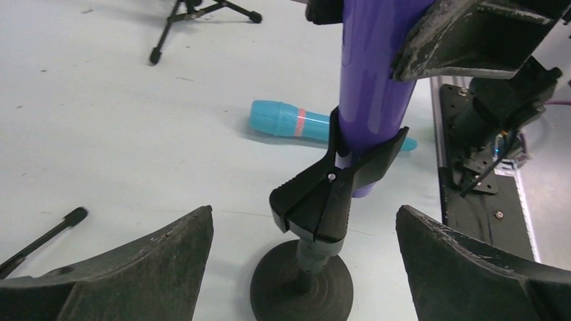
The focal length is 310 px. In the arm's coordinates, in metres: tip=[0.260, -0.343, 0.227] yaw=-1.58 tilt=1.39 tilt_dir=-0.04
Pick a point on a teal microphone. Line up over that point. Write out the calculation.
Teal microphone: at (279, 119)
Where the gripper would land: (279, 287)
Gap right in the image ≈ -0.010 m
Gap up in the image ≈ 0.201 m
Image right, in the arm's axes = (cos(yaw), sin(yaw)) = (cos(-1.58), sin(-1.58)) = (-0.009, -1.000)
Image up, in the arm's axes = (-sin(yaw), cos(yaw)) = (1.000, -0.009)
Move = gap right * image right + gap up * image up = -0.010 * (-0.009, -1.000) + 0.201 * (1.000, -0.009) = (0.201, 0.008) m
Target = tip + move = (0.260, -0.343) + (0.201, 0.008) = (0.461, -0.335) m
Distance to move = sqrt(0.201^2 + 0.008^2) = 0.201 m
Lined up before moving (within 0.02 m)? 0.201 >= 0.02, so no
